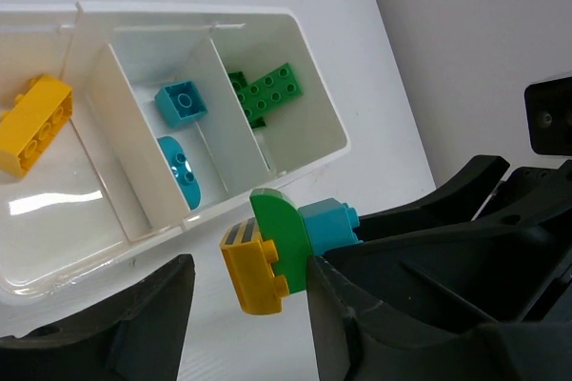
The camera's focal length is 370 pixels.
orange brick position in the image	(27, 122)
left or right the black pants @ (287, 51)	not found
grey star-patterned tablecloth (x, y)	grey star-patterned tablecloth not visible
